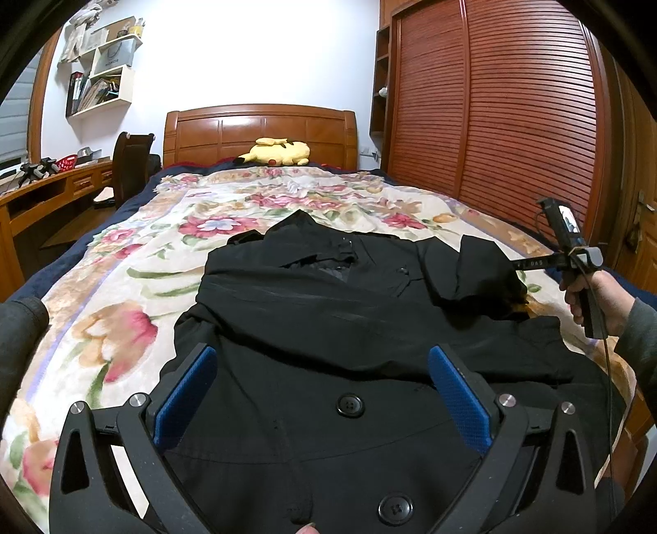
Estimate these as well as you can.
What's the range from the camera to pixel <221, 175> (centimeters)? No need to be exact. Close to 126 cm.
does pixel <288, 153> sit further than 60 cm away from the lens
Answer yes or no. Yes
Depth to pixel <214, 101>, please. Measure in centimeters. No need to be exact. Its depth is about 139 cm.
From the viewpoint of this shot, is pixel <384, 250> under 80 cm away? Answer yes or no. Yes
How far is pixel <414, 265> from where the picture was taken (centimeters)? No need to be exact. 43 cm, roughly.
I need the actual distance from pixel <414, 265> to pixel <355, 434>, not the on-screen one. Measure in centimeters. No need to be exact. roughly 33 cm
